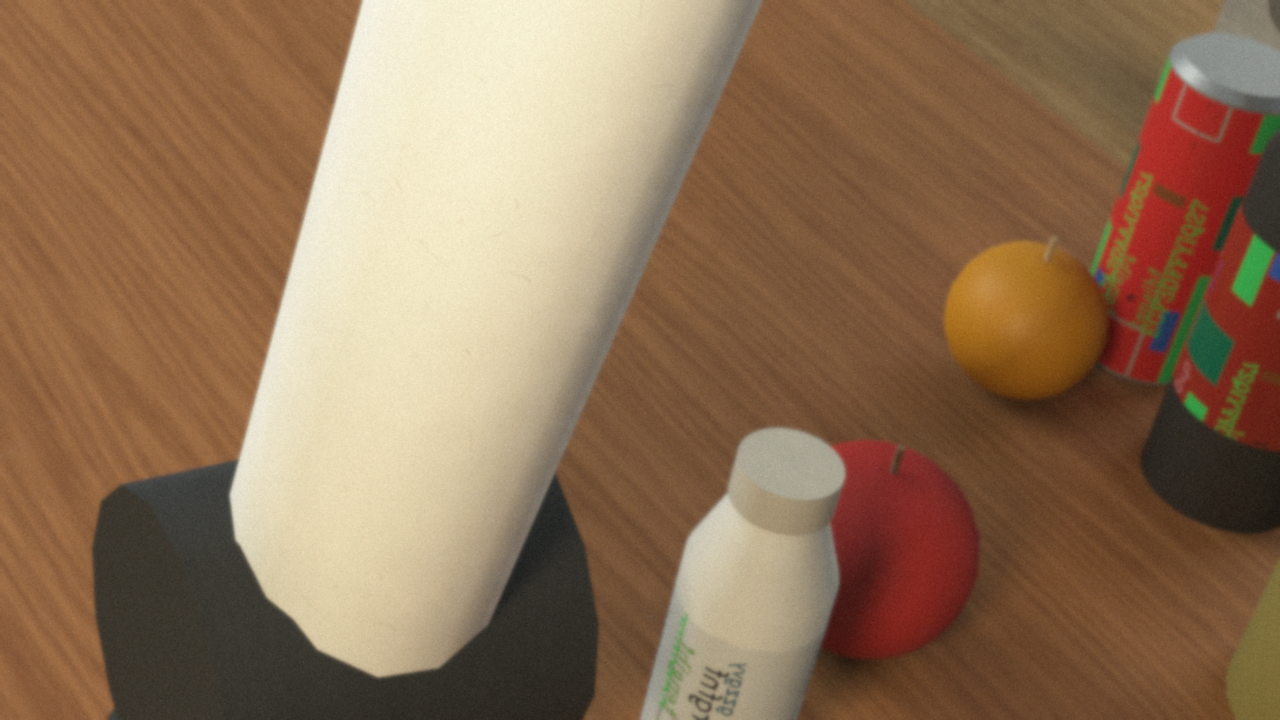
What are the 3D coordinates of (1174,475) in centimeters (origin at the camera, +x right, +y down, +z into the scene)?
(19.6, 4.2, 83.7)

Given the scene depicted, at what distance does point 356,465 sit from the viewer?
19.27 inches

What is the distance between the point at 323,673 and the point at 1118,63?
256.4 cm

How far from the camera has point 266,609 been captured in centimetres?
53.4

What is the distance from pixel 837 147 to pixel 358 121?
1.928 feet

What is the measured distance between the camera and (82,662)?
0.684m

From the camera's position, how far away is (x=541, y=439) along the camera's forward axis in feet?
1.609

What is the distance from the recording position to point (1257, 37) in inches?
102.78

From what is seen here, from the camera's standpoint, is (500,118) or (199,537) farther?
(199,537)

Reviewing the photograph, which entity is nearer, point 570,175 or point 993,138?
point 570,175

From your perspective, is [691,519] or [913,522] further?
[691,519]

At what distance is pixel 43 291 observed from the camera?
822 millimetres

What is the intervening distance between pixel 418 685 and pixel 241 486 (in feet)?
0.213

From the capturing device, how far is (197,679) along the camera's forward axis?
1.763 feet

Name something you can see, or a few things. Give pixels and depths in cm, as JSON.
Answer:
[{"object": "bottle", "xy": [753, 588], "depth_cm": 62.4}]

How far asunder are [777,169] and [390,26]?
0.574 meters

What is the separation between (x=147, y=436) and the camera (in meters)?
0.770

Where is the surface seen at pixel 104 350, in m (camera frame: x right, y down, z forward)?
(-0.188, -0.003, 0.802)
